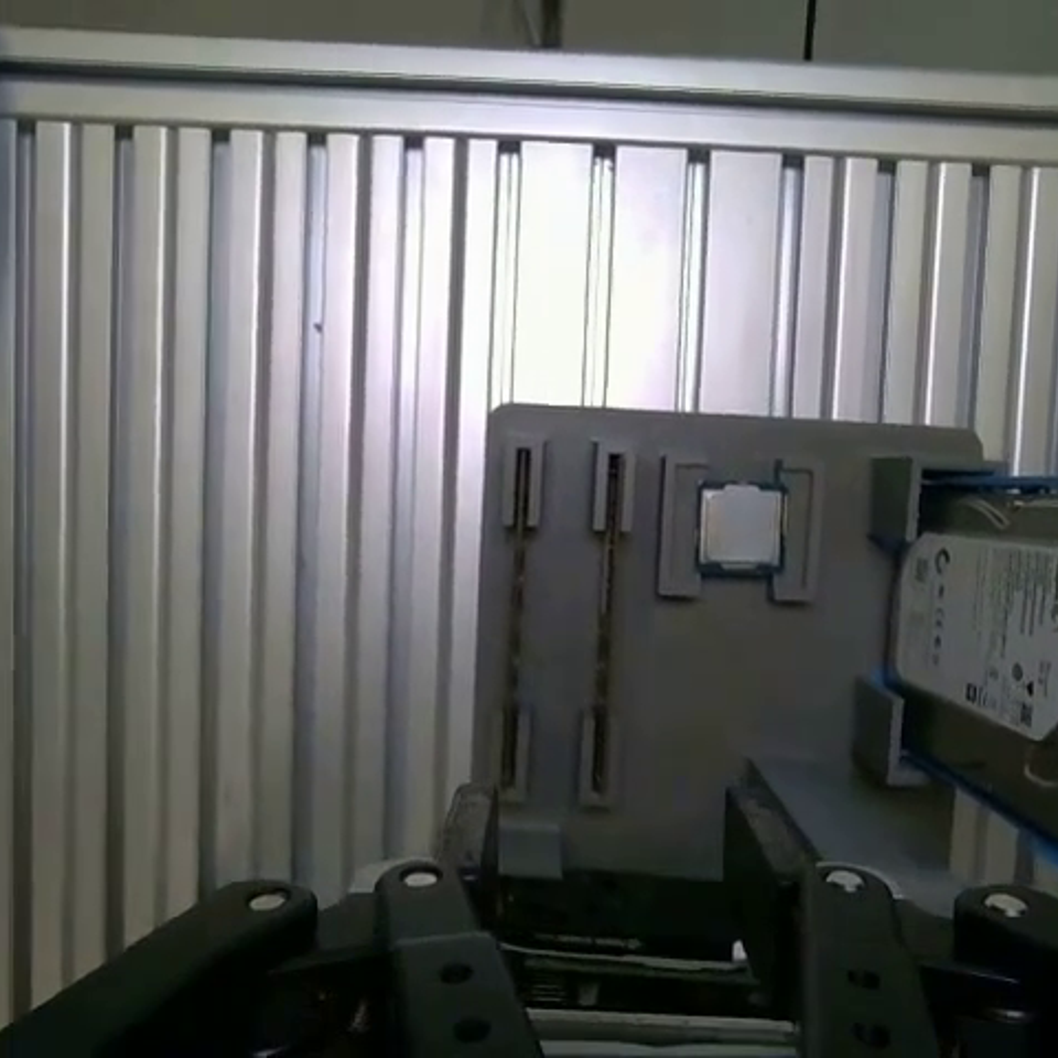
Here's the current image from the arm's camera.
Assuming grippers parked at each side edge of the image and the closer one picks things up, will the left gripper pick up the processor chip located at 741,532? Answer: no
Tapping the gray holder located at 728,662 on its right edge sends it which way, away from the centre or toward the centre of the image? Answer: toward the centre
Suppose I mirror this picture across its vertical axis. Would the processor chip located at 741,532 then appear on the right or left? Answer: left
